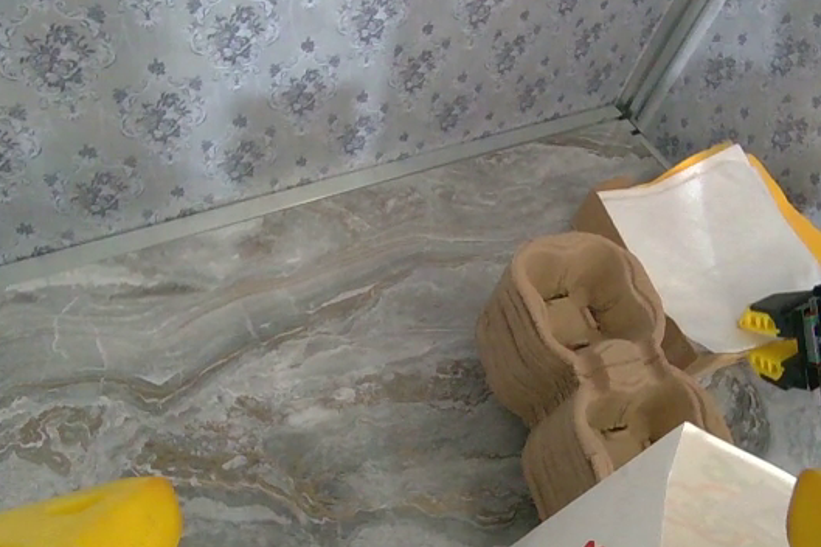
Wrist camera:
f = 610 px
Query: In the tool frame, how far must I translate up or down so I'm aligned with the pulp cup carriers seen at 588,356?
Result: 5.9 in down.
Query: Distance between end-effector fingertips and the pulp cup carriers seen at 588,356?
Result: 12.7 in.
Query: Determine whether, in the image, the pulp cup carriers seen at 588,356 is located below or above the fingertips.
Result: Above.
